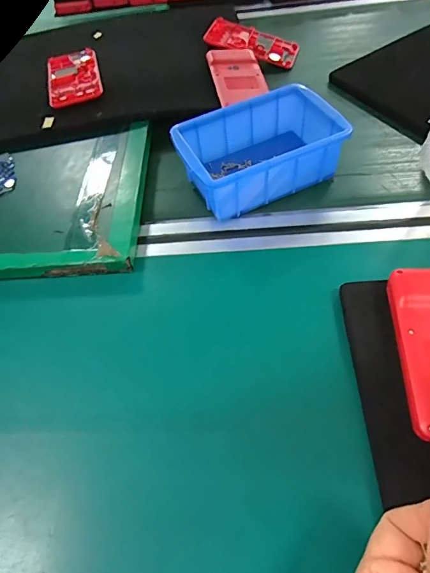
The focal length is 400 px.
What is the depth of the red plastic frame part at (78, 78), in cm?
48.5
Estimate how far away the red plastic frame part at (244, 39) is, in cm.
52.3
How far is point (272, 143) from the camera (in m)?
0.354
